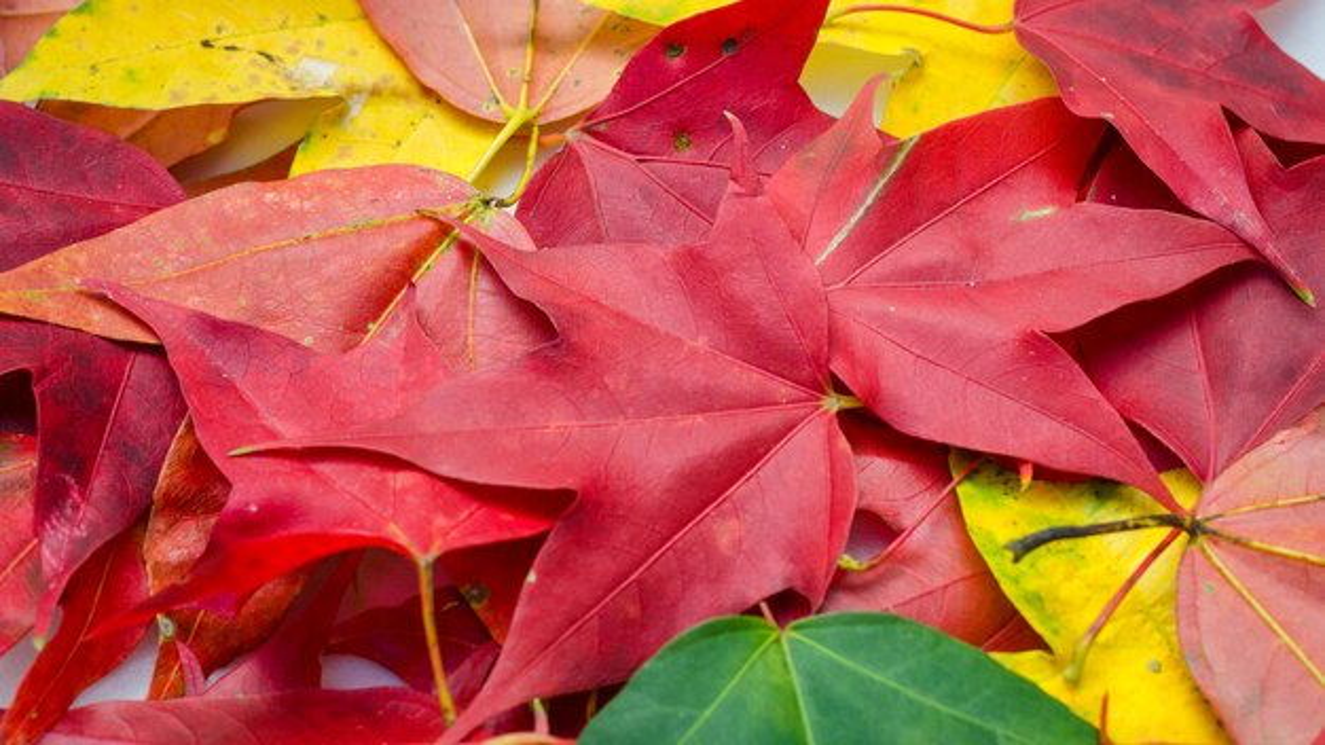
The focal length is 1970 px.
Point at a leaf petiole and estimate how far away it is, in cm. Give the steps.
Position in the image: (1095, 530)
Edges: (1006, 547), (1190, 519)
Size in the image = √((1190 - 1006)² + (547 - 519)²) = 186 px
Actual size ≈ 2.4 cm
Distance from the camera = focal length × actual size / size in the image = 1970 × 2.4 / 186 = 25.4 cm
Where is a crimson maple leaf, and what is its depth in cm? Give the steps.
Position in the image: (650, 441)
Edges: (460, 733), (773, 212)
Size in the image = √((773 - 460)² + (733 - 212)²) = 608 px
Actual size ≈ 8.0 cm
Distance from the camera = focal length × actual size / size in the image = 1970 × 8.0 / 608 = 25.9 cm
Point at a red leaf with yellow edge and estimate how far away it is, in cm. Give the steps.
Position in the image: (983, 280)
Edges: (801, 153), (1169, 500)
Size in the image = √((1169 - 801)² + (500 - 153)²) = 506 px
Actual size ≈ 6.9 cm
Distance from the camera = focal length × actual size / size in the image = 1970 × 6.9 / 506 = 26.9 cm
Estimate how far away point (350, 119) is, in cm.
30.2
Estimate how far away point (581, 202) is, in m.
0.29
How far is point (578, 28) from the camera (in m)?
0.30
